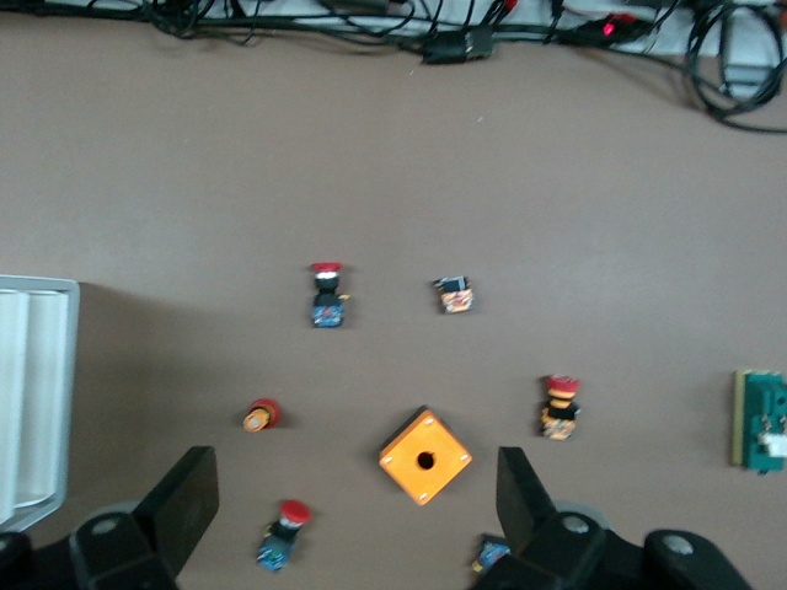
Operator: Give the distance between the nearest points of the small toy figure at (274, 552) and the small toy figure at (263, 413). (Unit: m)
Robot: Roughly 0.098 m.
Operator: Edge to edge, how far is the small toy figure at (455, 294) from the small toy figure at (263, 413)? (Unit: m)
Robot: Roughly 0.239 m.
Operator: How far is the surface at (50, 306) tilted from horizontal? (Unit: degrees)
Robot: Roughly 76 deg.
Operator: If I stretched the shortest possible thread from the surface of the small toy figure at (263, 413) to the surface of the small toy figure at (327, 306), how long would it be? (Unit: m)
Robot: Roughly 0.113 m.
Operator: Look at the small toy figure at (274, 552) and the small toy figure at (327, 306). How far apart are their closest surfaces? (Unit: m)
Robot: Roughly 0.222 m.
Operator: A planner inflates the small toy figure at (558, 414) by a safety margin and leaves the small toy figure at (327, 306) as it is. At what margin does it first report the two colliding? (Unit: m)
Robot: Roughly 0.260 m.
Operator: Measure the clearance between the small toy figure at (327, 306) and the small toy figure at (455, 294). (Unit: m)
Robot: Roughly 0.105 m.
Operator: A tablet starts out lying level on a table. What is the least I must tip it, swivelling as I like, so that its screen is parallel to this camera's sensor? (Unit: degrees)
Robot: Roughly 1 deg.
